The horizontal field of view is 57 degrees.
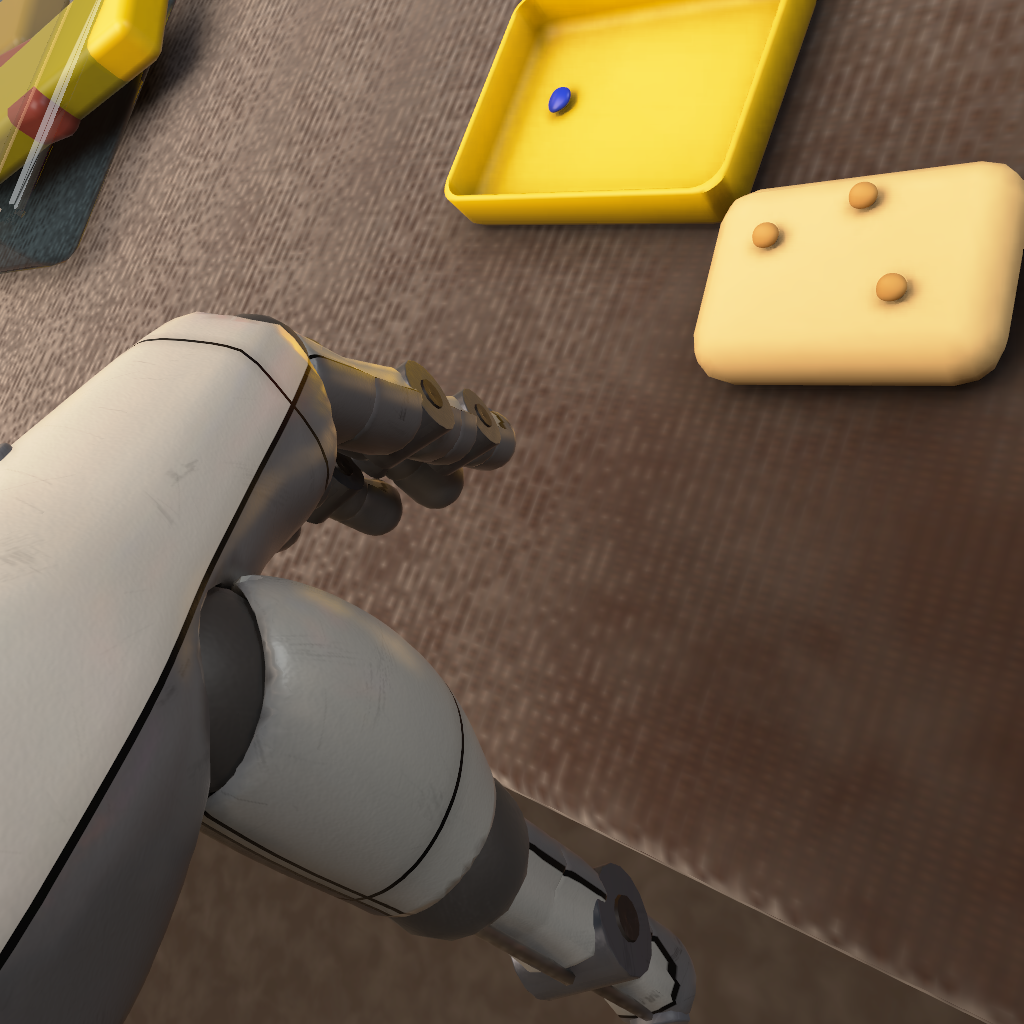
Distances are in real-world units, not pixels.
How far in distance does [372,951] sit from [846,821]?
44.08 inches

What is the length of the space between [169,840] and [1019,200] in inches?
10.31

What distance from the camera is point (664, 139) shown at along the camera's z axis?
35.3cm

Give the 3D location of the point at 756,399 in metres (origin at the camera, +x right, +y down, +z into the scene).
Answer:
(0.078, -0.036, 0.299)

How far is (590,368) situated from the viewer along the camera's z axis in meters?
0.342

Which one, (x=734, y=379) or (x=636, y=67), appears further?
(x=636, y=67)

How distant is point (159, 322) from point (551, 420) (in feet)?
0.955

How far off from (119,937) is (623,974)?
86 mm

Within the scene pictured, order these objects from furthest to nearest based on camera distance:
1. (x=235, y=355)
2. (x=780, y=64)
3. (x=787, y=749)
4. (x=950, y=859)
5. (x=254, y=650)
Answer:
1. (x=780, y=64)
2. (x=787, y=749)
3. (x=950, y=859)
4. (x=235, y=355)
5. (x=254, y=650)

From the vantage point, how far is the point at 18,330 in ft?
2.079

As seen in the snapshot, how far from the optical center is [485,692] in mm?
322

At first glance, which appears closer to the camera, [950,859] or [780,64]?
[950,859]

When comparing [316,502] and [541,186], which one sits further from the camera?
[541,186]

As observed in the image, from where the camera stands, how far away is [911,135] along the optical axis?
0.979 feet

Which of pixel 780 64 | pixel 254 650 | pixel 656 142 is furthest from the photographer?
pixel 656 142

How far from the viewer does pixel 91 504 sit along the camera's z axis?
9.2 centimetres

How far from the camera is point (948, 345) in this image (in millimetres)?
246

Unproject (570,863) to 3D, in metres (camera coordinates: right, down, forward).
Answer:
(0.009, 0.051, 0.138)

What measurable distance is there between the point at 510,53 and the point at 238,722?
37.5 cm

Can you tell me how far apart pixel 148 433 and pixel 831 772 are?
20.8 centimetres

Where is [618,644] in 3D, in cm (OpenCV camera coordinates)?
(3.4, 4.2, 29.9)

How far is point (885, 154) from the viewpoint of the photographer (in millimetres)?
301

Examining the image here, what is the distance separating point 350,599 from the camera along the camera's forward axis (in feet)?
1.226
